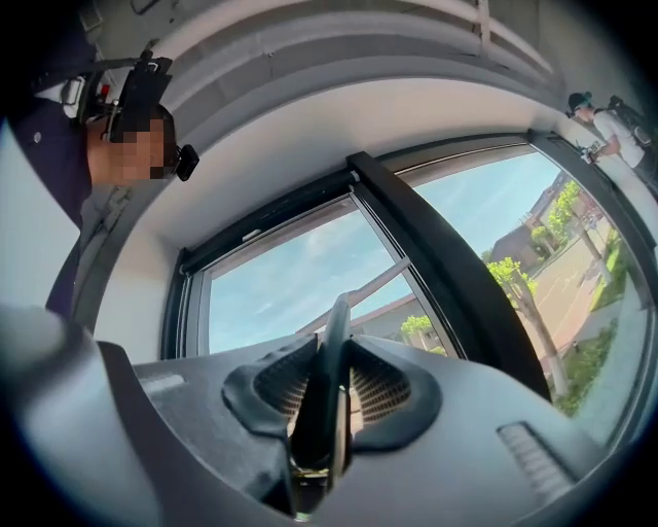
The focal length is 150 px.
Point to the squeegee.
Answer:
(331,360)

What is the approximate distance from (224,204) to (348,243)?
483 mm

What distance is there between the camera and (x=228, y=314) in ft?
1.719

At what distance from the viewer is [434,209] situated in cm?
32.7

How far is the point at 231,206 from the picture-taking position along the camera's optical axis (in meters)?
0.520

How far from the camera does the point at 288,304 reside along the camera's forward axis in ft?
1.559

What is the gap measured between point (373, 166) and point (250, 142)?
15.69 inches

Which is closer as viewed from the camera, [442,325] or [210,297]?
[442,325]

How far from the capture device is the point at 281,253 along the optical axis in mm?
575

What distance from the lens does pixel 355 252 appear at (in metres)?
0.481

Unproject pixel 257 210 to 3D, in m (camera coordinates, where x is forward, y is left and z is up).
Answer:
(0.559, 0.296, 0.199)

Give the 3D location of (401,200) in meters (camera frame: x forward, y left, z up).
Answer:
(0.365, -0.170, 0.156)

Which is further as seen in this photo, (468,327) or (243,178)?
(243,178)

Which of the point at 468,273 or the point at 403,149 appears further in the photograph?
the point at 403,149

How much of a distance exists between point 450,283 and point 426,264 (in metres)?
0.066

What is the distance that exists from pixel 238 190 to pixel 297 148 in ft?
0.840

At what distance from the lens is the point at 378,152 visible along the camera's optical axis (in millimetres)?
517

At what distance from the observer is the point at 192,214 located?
1.574 ft
